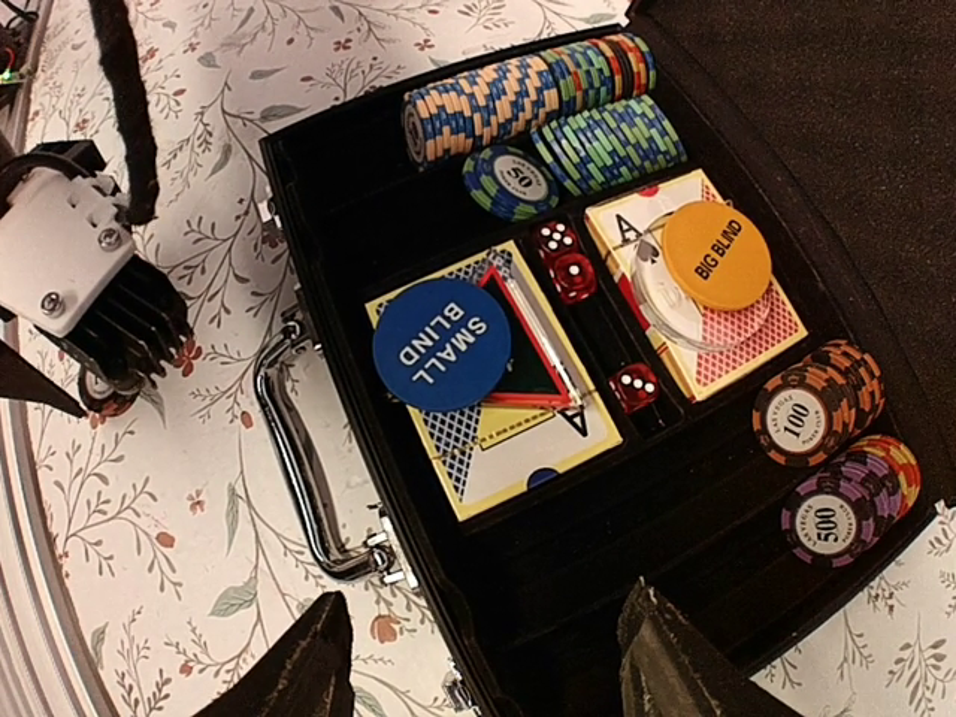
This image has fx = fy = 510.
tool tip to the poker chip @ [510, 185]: 0.168 m
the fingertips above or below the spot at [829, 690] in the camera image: above
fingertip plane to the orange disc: 0.120 m
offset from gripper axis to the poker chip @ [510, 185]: 0.012 m to the right; 0.064 m up
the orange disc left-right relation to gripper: right
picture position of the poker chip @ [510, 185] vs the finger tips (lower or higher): higher
